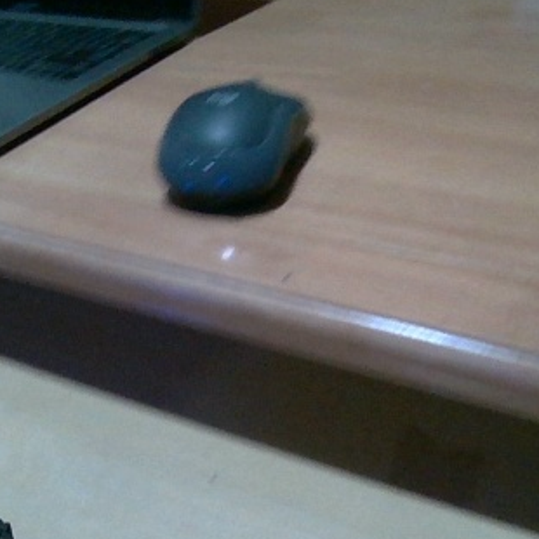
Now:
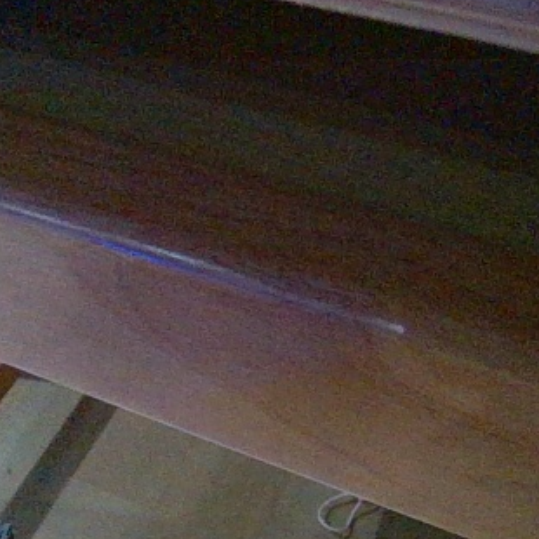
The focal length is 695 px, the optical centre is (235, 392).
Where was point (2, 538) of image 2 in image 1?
on the gripper
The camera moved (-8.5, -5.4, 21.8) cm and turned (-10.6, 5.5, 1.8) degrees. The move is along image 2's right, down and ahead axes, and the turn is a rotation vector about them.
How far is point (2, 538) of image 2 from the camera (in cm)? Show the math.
In image 1: it moves with the camera, so can't triangulate
Estimated depth: about 9.4 cm
